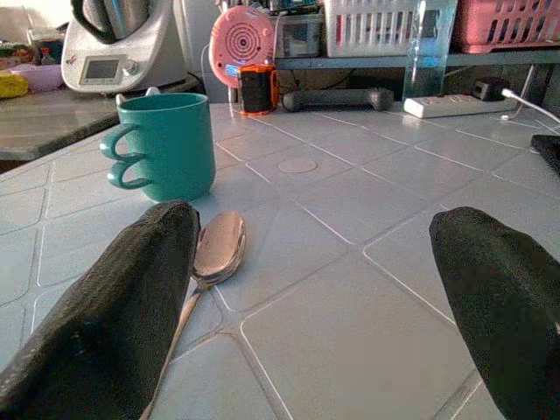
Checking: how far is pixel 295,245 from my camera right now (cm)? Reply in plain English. Measured from the camera, pixel 295,245 is 26.9 centimeters away.
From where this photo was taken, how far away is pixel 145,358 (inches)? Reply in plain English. Pixel 145,358 appears at a camera distance of 2.7 inches.
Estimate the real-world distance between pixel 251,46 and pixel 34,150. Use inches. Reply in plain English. The distance separating pixel 251,46 and pixel 34,150 is roughly 16.2 inches.
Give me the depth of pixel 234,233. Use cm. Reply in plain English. Pixel 234,233 appears at a camera distance of 25.4 centimeters.
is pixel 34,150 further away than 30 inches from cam No
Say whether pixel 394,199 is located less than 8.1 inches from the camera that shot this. No
